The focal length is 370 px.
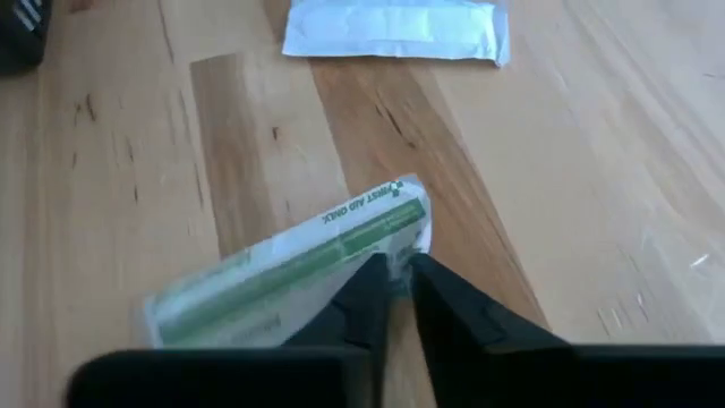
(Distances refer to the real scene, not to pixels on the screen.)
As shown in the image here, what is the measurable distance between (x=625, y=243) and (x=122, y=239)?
0.140 meters

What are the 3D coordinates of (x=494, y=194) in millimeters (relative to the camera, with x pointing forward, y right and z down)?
(105, 35, -3)

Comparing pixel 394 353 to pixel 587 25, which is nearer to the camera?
pixel 394 353

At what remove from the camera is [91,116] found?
11.2cm

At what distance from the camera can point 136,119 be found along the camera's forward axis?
0.112 metres

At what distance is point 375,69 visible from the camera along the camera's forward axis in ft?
0.397

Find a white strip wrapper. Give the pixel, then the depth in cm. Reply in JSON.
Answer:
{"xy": [390, 27], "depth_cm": 12.7}

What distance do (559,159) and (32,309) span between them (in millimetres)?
150

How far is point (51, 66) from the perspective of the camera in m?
0.117

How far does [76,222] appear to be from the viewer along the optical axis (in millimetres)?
101

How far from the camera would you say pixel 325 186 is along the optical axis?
0.351 feet

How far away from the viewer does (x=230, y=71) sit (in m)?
0.119

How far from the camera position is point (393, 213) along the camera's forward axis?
0.098 metres

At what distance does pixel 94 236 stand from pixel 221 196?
0.035 m

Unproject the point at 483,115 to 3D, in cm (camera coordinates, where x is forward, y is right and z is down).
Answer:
(11.5, 3.6, -2.8)

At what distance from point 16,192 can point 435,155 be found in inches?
4.75

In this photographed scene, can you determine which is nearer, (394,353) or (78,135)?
(394,353)

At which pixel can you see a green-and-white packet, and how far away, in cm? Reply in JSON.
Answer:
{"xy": [283, 278], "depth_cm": 9.1}
